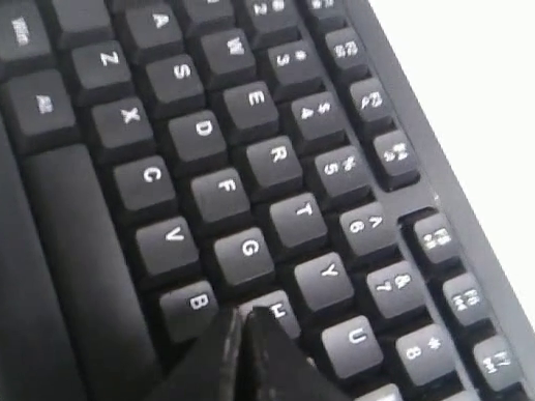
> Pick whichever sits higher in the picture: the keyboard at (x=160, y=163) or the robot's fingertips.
the keyboard at (x=160, y=163)
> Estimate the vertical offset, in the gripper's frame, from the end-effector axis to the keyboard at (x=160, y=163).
up 4.0 centimetres
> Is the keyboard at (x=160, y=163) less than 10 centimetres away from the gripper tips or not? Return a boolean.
true
